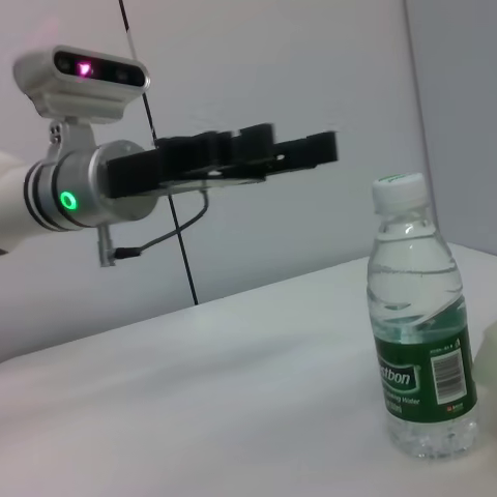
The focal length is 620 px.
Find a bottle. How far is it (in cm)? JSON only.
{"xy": [420, 332], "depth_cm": 37.1}
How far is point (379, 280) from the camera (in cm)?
37.9
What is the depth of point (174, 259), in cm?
80.9
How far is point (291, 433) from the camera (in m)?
0.458
